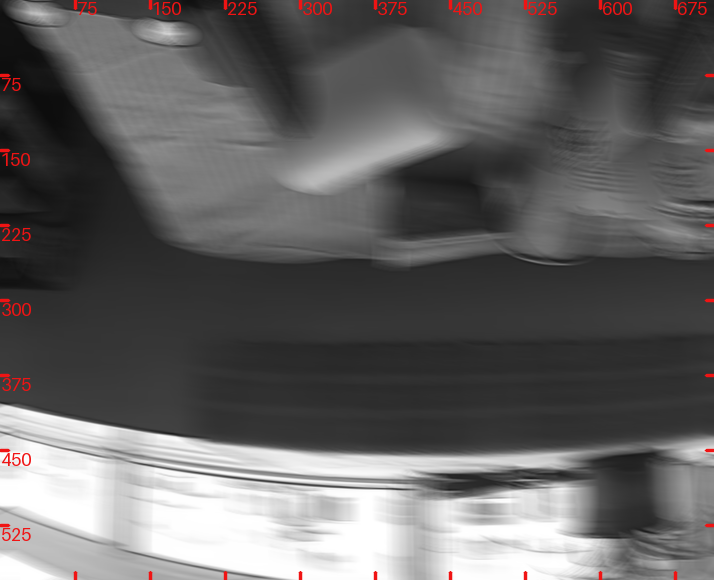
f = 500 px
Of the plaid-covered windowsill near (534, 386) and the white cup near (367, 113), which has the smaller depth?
It looks like the white cup is nearer.

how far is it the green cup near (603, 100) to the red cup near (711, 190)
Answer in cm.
It's about 12.8 centimeters.

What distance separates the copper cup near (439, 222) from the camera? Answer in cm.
36.0 centimeters, roughly.

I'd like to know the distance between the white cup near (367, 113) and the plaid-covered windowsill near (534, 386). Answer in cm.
About 40.6 centimeters apart.

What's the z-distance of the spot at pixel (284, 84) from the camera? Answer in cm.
About 10.5 centimeters from the camera.

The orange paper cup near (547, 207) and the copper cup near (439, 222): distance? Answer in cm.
Somewhere around 8.0 centimeters.

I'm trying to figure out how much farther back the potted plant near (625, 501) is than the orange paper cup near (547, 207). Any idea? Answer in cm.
About 17.2 centimeters further away.

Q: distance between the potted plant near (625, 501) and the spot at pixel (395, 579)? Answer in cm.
87.8 centimeters

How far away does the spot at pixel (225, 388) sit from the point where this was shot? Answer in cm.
59.1 centimeters.

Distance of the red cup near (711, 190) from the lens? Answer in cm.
Close to 24.0 centimeters.

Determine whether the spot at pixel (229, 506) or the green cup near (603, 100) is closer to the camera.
The green cup near (603, 100) is closer.

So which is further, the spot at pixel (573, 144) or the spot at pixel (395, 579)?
Looks like the spot at pixel (395, 579).

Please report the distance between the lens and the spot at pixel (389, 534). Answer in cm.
It's roughly 122.1 centimeters from the lens.

